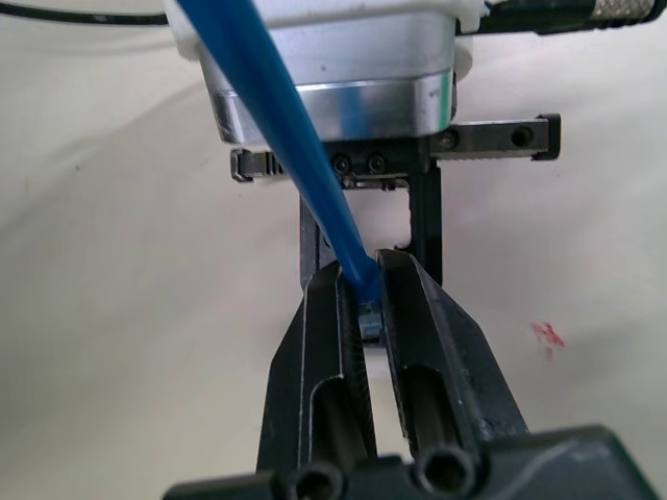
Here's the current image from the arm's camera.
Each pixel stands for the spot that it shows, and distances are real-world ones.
Point (549, 359) to point (511, 155), how far? Tell me briefly.
~84 millimeters

Point (303, 353) to point (243, 122), how far? Tell me briefly.
~46 millimeters

Point (505, 146) to point (400, 282), how far? Tell me briefly.
~60 millimeters

Compare the depth of point (304, 18) and point (511, 155); which is closer to the camera? Tell me briefly.
Point (304, 18).

please estimate depth for point (243, 122)
Tell me briefly.
I'd say 81 millimeters.

Point (505, 146) vs point (303, 353): is the first one farther from the camera? (yes/no)
yes

what is distance of point (549, 359) to the camera
Tell me briefly.
It's about 154 millimeters away.

